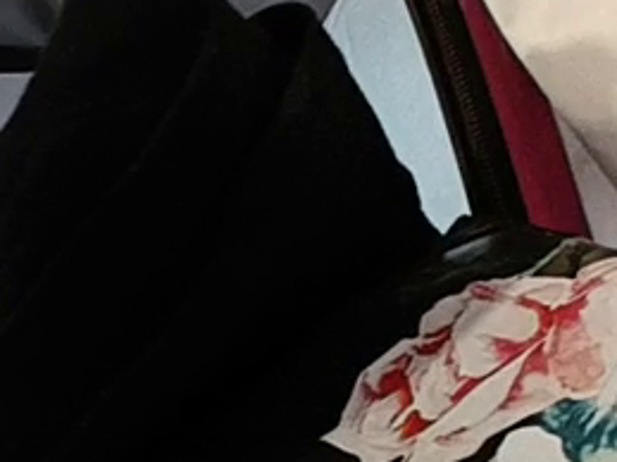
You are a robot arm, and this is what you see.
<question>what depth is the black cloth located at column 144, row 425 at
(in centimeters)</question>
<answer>12.9</answer>
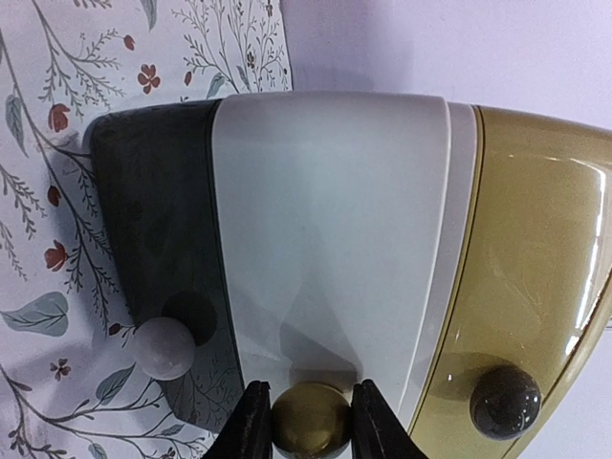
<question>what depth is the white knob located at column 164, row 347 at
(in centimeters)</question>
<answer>12.1</answer>
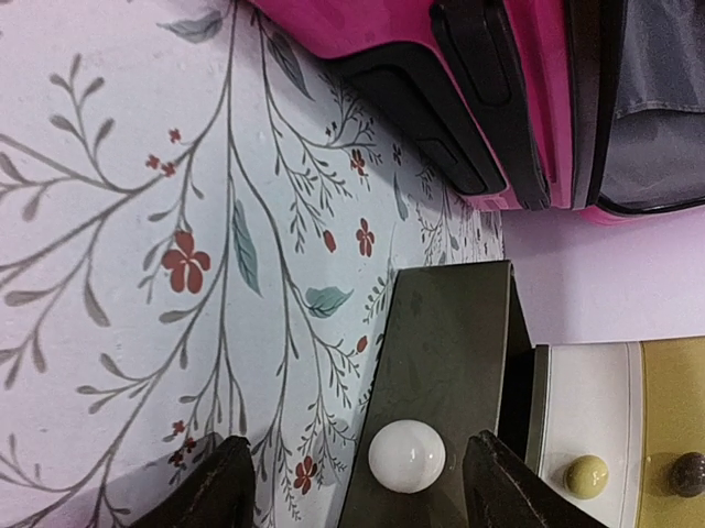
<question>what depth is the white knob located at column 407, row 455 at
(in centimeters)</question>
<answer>12.1</answer>
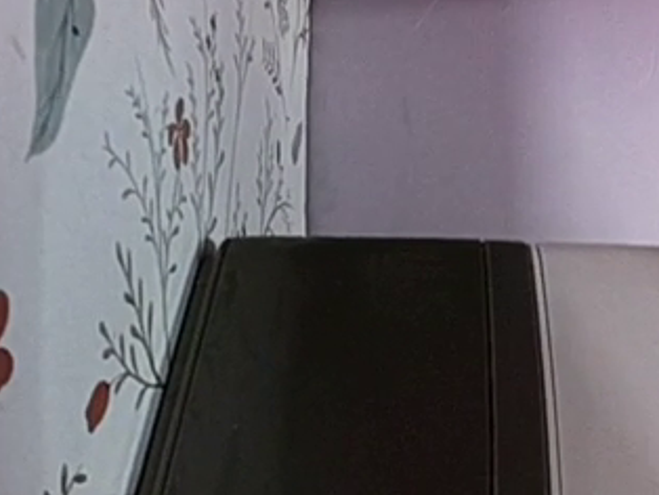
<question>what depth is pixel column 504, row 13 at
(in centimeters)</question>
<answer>30.6</answer>
